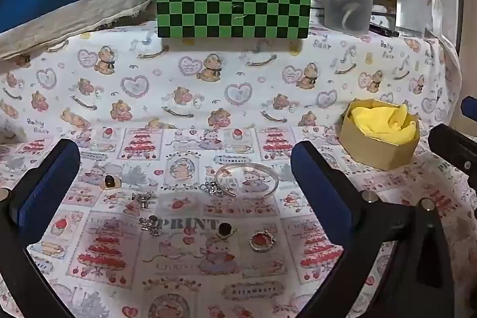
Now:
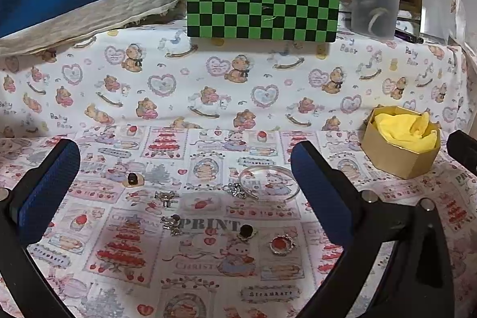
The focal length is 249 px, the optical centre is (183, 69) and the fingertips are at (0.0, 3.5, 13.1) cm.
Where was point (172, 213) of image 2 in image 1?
[150, 213]
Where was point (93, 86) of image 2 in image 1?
[67, 90]
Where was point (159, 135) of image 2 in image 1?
[134, 136]
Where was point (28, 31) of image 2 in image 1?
[3, 36]
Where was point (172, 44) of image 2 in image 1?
[144, 45]
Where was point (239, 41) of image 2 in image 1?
[210, 41]
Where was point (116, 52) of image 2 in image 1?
[88, 55]
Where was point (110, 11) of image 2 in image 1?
[82, 14]
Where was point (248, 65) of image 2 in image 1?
[220, 63]
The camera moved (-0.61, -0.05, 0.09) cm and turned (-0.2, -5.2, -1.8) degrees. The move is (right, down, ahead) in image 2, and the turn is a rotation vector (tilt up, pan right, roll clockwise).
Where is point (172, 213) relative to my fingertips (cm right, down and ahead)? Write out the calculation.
Same point in image 1: (150, 213)
Lens distortion: too large to triangulate
Estimated depth ≈ 19.8 cm
Right of the camera ≈ -1.0 cm
Down from the camera ≈ 13.0 cm
Offset = (right, down, depth) - fingertips = (-1.0, 13.0, 19.8) - (0.0, 3.5, 13.1) = (-1.0, 9.5, 6.7) cm
Between the fingers? no
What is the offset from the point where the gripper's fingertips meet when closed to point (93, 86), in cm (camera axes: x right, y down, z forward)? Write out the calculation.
Same point in image 1: (67, 90)
Lens distortion: too large to triangulate
Estimated depth ≈ 33.4 cm
Right of the camera ≈ -12.7 cm
Down from the camera ≈ 2.5 cm
Offset = (right, down, depth) - fingertips = (-12.7, 2.5, 33.4) - (0.0, 3.5, 13.1) = (-12.7, -1.0, 20.3) cm
Between the fingers? no
